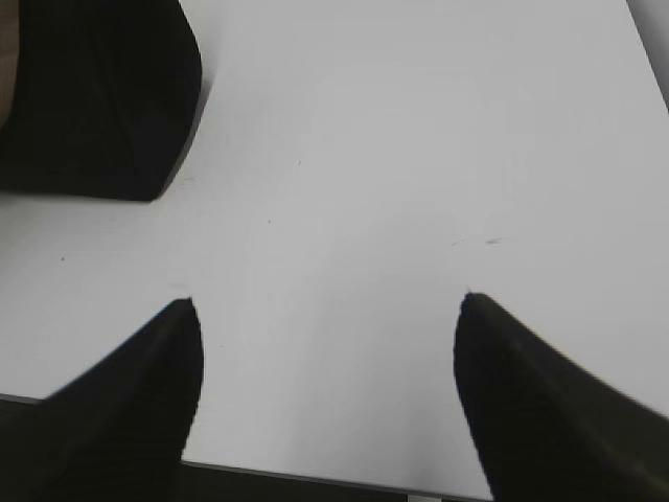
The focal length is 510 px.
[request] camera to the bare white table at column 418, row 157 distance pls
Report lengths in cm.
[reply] ~43.9 cm
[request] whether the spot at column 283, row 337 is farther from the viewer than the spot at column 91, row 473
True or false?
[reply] true
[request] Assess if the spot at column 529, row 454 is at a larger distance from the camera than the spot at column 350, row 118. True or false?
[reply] false
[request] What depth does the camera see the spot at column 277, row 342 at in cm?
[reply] ~34.9 cm
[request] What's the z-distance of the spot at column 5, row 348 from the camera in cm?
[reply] ~34.2 cm
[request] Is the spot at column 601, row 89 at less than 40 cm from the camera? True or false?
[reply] false
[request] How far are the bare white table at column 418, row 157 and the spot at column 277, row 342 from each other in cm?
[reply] ~19.9 cm
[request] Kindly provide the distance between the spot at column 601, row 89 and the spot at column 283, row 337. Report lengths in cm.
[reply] ~37.9 cm
